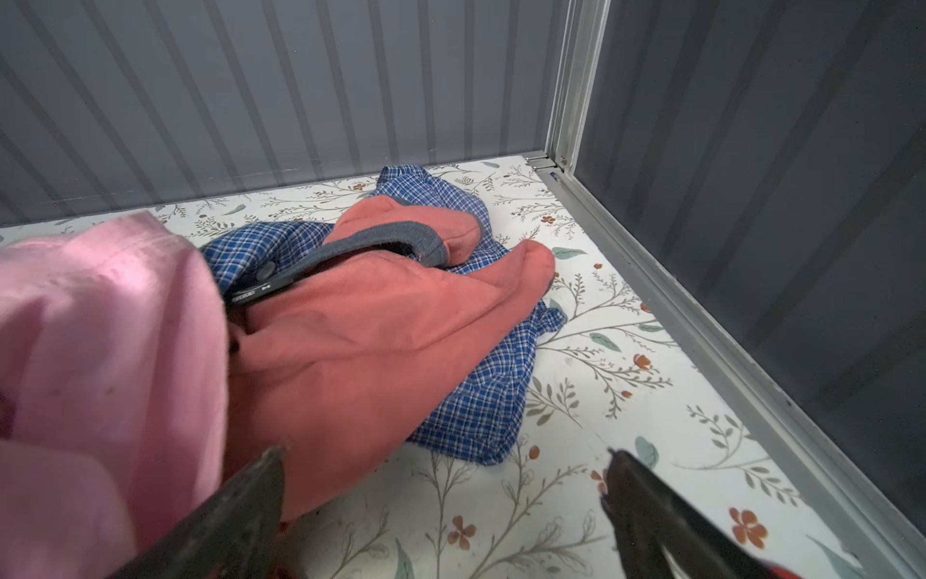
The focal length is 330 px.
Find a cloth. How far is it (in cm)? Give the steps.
Location: (355, 348)
Opposite edges: (304, 278), (434, 407)
Size in the image = √((434 - 304)² + (407 - 278)²) = 183 px
Actual size ≈ 9.5 cm
Depth = focal length · actual size / size in the image = 330 · 9.5 / 183 = 17.1 cm
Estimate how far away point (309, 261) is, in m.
0.185
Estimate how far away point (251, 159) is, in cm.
45.0
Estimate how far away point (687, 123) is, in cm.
30.2
